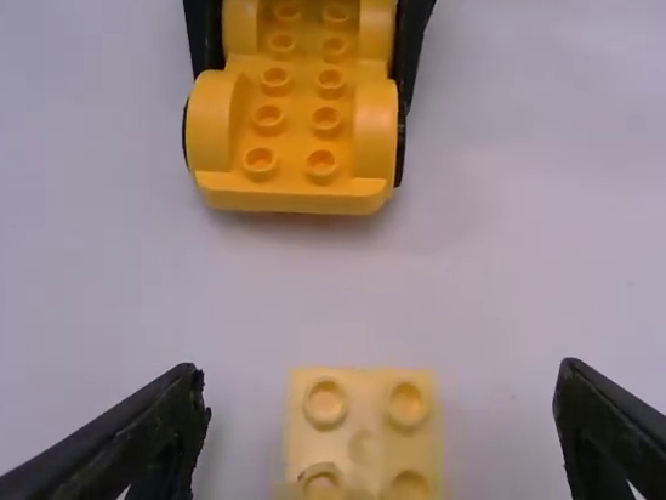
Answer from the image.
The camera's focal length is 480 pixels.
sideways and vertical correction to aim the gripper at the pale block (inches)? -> 0.1 to the left, 0.3 down
